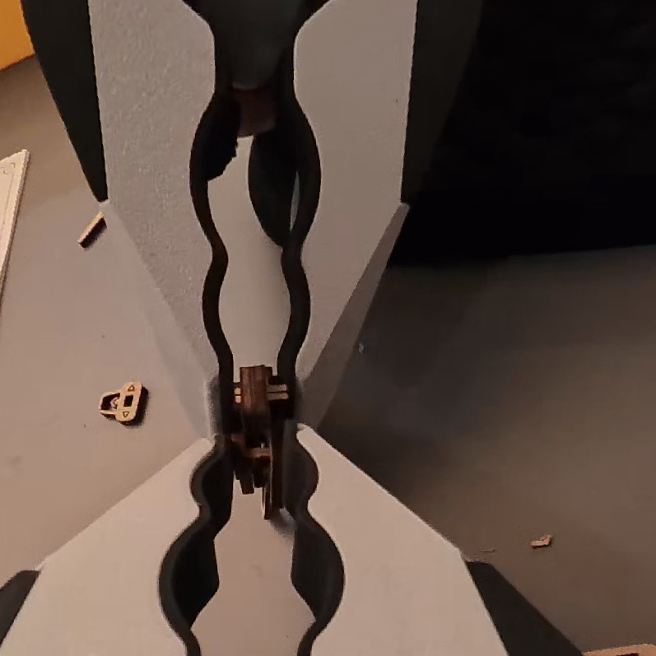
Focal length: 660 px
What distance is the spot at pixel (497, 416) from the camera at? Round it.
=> 0.18 m
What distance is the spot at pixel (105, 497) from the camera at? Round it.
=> 0.20 m
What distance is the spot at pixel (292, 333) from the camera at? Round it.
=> 0.16 m
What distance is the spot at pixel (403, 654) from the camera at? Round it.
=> 0.07 m
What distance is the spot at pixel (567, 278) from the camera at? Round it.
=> 0.20 m
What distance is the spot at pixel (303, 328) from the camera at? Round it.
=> 0.15 m
